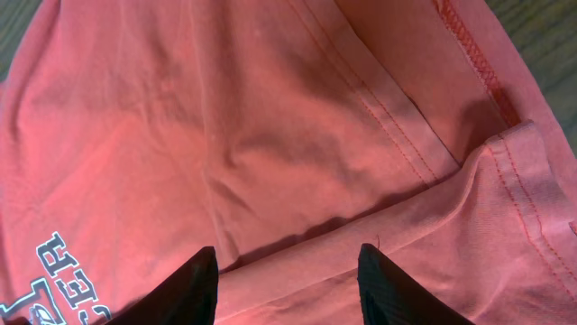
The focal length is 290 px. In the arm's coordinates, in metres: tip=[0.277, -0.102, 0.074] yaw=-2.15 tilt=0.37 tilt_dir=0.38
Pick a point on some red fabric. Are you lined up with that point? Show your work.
Red fabric: pixel (281, 131)
Going straight down, the gripper lands at: (331, 189)
Offset right in the image ≈ -0.030 m
Offset up in the image ≈ 0.034 m
Image right, in the arm's axes = (cos(yaw), sin(yaw)) = (cos(-2.15), sin(-2.15)) = (-0.547, -0.837)
Image up, in the arm's axes = (-sin(yaw), cos(yaw)) = (0.837, -0.547)
Move = offset right × image right + offset up × image up = -0.030 × (-0.547, -0.837) + 0.034 × (0.837, -0.547) = (0.045, 0.007) m
Goal = tip + move = (0.277, -0.102) + (0.045, 0.007) = (0.322, -0.095) m
Distance to move = √(0.045² + 0.007²) = 0.046 m
Lined up (within 0.02 m)? 0.046 ≥ 0.02, so no
